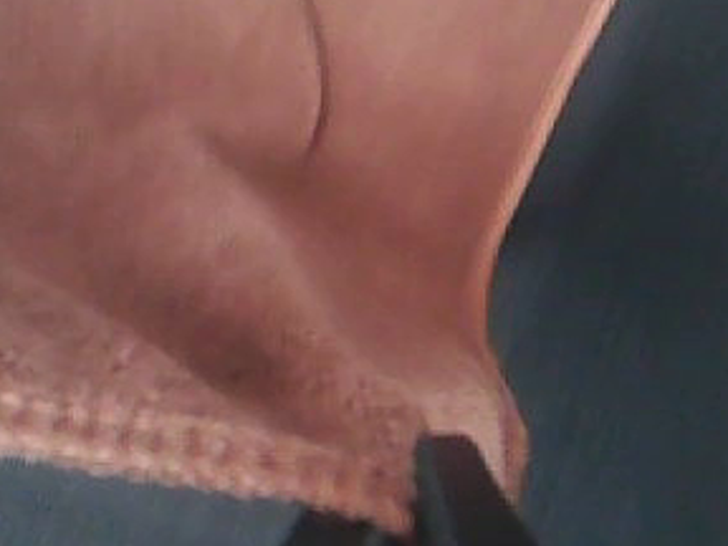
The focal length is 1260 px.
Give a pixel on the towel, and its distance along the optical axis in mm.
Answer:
(44, 24), 285 mm

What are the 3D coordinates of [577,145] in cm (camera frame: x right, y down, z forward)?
(5.2, -3.1, 30.2)

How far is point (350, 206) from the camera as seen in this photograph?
29.2 cm

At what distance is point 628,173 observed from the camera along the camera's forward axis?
304 millimetres

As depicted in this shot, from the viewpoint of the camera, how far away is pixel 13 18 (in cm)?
28.4

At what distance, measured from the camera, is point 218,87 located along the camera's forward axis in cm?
28.9

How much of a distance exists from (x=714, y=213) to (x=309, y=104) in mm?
102

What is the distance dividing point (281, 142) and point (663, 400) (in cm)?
11.1

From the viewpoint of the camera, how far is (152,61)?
0.287m

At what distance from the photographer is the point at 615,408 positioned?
30.5cm

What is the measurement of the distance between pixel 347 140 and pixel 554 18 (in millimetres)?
58

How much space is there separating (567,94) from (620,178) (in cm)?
2.4

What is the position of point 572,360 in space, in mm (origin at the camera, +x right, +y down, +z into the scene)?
(50, 21, 304)

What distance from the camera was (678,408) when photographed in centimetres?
30.7

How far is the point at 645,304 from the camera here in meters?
0.305
